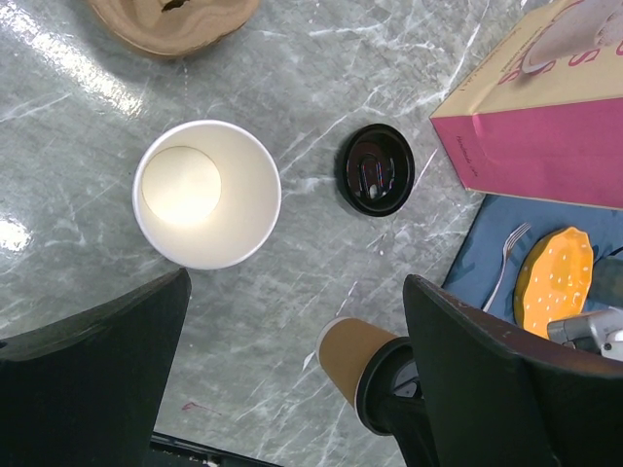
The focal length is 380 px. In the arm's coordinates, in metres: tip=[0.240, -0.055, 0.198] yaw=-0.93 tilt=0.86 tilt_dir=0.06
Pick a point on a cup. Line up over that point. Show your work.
Cup: pixel (206, 190)
Spot straight below the gripper: (180, 219)
Gap right in the picture ≈ 0.023 m
Gap up in the picture ≈ 0.023 m
Picture right, in the arm's axes = (cos(yaw), sin(yaw)) = (cos(-0.93), sin(-0.93)) = (0.598, -0.802)
Picture up, in the arm's axes = (-sin(yaw), cos(yaw)) = (0.802, 0.598)
Move = gap right × picture right + gap up × picture up = 0.023 × (0.598, -0.802) + 0.023 × (0.802, 0.598) = (0.032, -0.005) m
Goal = tip + move = (0.240, -0.055) + (0.032, -0.005) = (0.272, -0.060) m
Distance to move = √(0.032² + (-0.005)²) = 0.032 m
Lined up already (within 0.02 m)? 0.032 ≥ 0.02, so no
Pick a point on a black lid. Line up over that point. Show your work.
Black lid: pixel (375, 169)
Spot straight below the gripper: (180, 219)
Gap right in the picture ≈ 0.194 m
Gap up in the picture ≈ 0.039 m
Picture right, in the arm's axes = (cos(yaw), sin(yaw)) = (cos(-0.93), sin(-0.93)) = (0.598, -0.802)
Picture up, in the arm's axes = (-sin(yaw), cos(yaw)) = (0.802, 0.598)
Move = gap right × picture right + gap up × picture up = 0.194 × (0.598, -0.802) + 0.039 × (0.802, 0.598) = (0.147, -0.132) m
Goal = tip + move = (0.240, -0.055) + (0.147, -0.132) = (0.387, -0.187) m
Distance to move = √(0.147² + (-0.132)²) = 0.198 m
Lined up already (within 0.02 m)? 0.198 ≥ 0.02, so no
